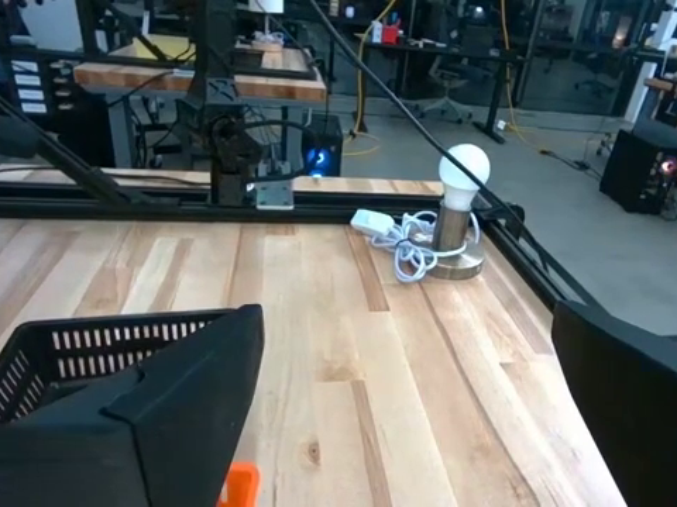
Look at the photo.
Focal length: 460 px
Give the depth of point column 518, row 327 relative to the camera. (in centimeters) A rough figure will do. roughly 47 cm
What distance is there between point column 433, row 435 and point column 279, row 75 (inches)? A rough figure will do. roughly 50 in
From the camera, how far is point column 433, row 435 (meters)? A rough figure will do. roughly 0.35 m
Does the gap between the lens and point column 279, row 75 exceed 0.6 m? yes
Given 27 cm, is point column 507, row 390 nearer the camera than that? no
